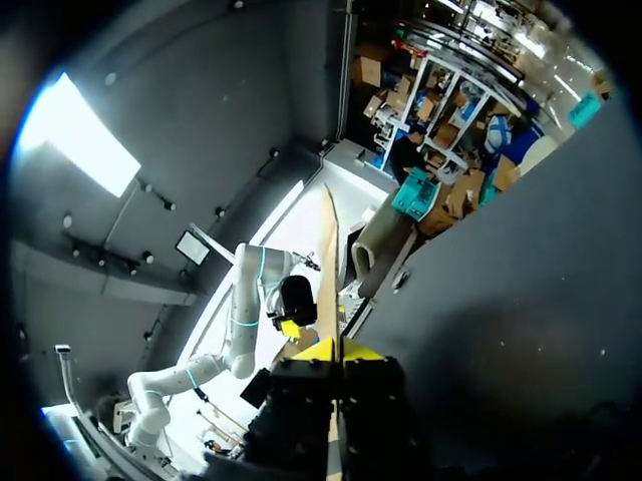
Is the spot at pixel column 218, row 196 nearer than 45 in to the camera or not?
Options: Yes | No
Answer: No
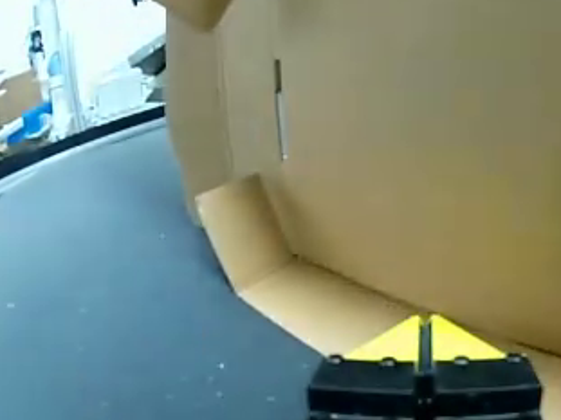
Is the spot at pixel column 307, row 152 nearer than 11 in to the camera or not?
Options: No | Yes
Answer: Yes
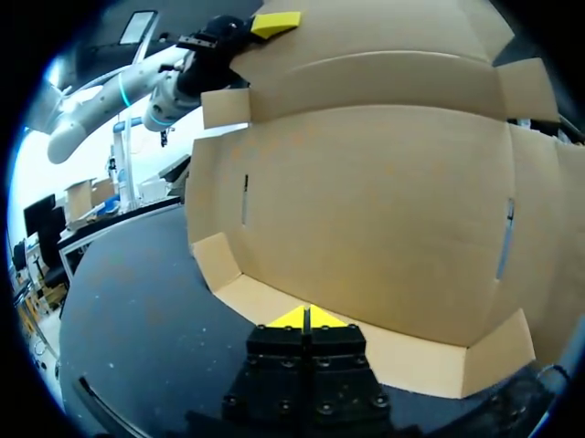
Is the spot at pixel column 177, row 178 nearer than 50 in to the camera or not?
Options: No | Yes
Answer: No
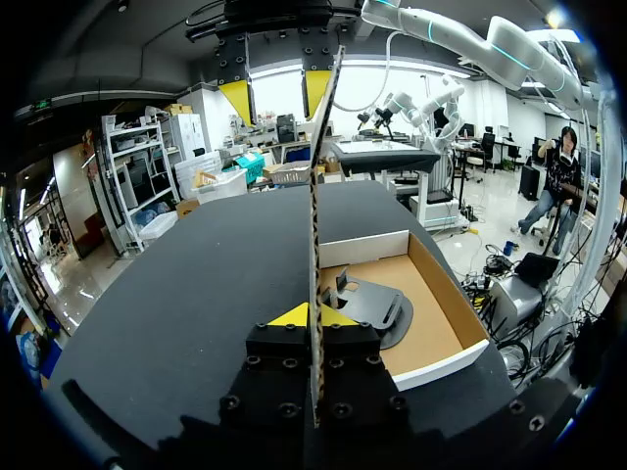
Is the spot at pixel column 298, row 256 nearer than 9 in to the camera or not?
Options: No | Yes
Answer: No
